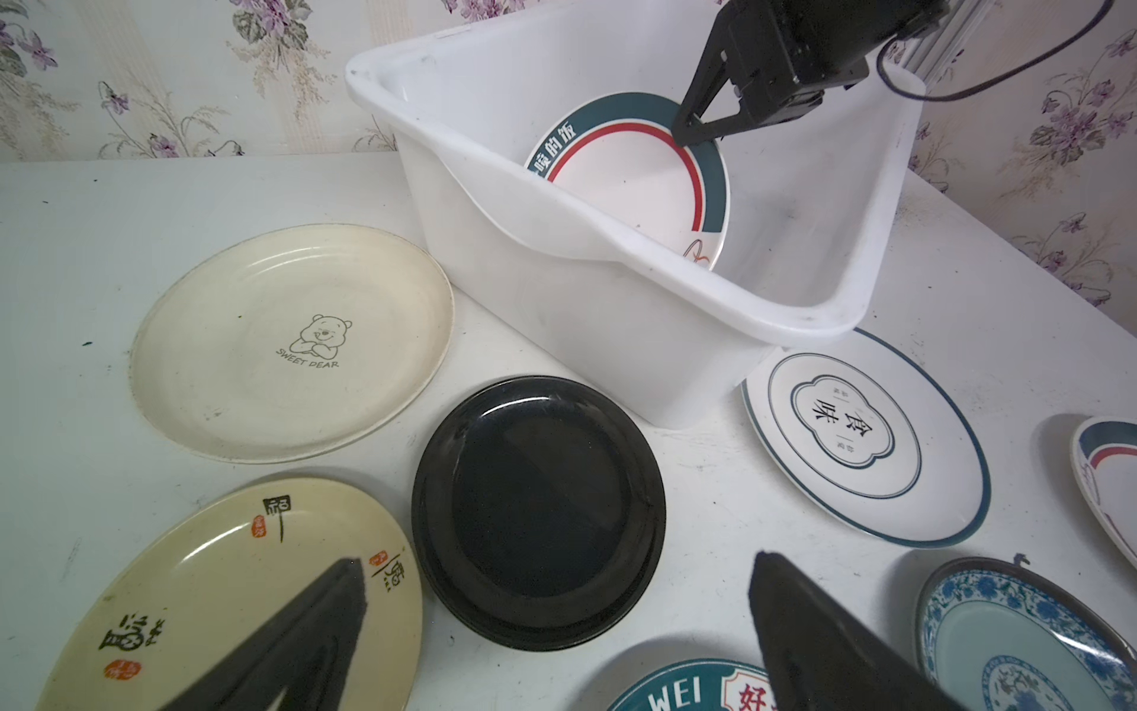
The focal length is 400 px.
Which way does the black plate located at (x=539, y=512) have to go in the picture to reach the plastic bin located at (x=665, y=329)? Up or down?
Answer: Up.
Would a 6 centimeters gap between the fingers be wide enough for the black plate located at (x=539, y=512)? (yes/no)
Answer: No.
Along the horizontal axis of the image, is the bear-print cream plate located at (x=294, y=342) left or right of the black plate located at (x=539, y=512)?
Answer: Left.
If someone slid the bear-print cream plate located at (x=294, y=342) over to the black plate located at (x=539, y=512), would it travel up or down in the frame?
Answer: Down.
